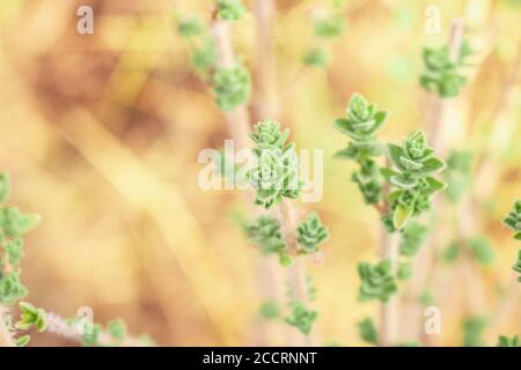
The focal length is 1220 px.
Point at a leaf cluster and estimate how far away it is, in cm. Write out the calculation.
Pixel: (273, 165)
Opposite edges: (269, 120), (277, 204)
Span in pixels = sqrt((277 - 269)^2 + (204 - 120)^2) = 84 px
True span: about 1.9 cm
Distance = focal length * true span / span in pixels = 1220 * 1.9 / 84 = 27.6 cm
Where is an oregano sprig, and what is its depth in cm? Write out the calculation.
Pixel: (364, 145)
Opposite edges: (357, 94), (371, 202)
Span in pixels = sqrt((371 - 357)^2 + (202 - 94)^2) = 109 px
True span: about 2.7 cm
Distance = focal length * true span / span in pixels = 1220 * 2.7 / 109 = 30.2 cm
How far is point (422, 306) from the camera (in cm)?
42.0
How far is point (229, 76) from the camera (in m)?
0.363
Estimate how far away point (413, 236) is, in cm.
35.7
